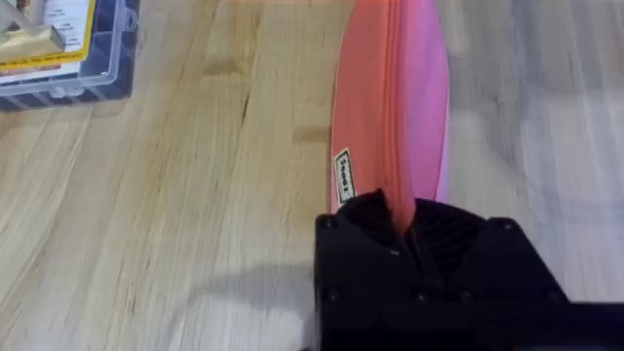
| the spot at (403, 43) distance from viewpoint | 21.2 cm. |
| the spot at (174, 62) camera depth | 33.0 cm. |
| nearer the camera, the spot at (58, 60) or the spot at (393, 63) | The spot at (393, 63). |
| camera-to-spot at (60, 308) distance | 26.2 cm. |
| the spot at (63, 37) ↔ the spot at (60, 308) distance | 22.0 cm. |
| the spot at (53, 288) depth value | 26.8 cm. |
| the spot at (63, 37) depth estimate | 30.0 cm. |
